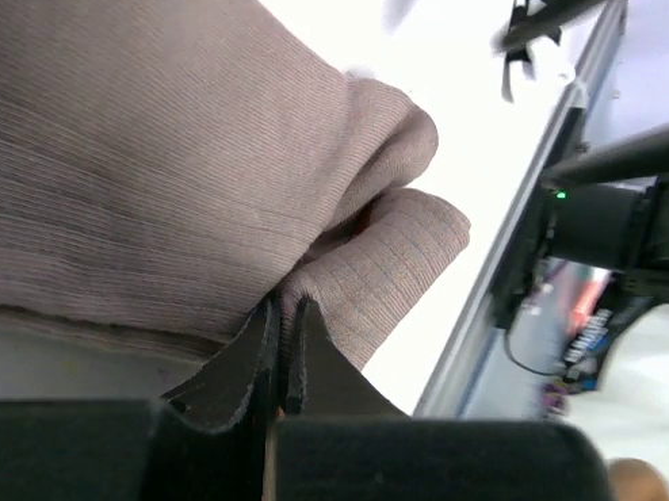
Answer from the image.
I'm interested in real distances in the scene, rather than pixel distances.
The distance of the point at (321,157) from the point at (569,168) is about 2.7 inches.
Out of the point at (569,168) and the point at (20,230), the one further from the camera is the point at (569,168).
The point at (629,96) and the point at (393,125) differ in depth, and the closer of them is the point at (393,125).
